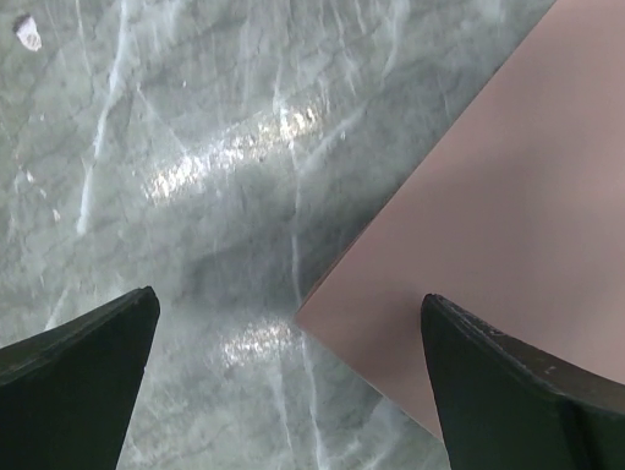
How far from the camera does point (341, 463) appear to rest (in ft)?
0.595

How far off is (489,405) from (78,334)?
8.6 centimetres

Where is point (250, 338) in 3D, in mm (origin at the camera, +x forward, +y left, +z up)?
(174, 23, -38)

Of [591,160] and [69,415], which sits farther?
[591,160]

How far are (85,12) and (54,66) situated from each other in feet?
0.069

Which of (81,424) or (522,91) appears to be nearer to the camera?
(81,424)

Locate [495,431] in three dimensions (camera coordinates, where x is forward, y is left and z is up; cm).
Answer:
(9.0, -3.5, -3.7)

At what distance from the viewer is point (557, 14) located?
0.143 metres

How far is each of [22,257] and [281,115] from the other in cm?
11.2

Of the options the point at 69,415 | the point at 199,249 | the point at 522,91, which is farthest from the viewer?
the point at 199,249

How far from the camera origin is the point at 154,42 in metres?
0.156

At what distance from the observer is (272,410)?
0.180 metres

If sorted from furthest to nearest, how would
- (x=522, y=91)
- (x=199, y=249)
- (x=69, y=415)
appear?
(x=199, y=249)
(x=522, y=91)
(x=69, y=415)

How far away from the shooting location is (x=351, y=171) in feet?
0.521

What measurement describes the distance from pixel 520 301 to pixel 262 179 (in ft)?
0.315

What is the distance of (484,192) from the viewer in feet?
0.509

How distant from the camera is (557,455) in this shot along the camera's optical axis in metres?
0.068

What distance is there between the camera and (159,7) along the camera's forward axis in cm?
15.4

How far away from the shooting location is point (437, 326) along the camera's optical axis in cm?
13.0

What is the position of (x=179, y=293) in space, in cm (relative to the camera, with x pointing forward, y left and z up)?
(17.4, 4.9, -2.1)

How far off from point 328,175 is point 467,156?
45mm

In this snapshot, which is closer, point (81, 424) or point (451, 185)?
point (81, 424)

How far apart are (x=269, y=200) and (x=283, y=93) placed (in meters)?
0.035
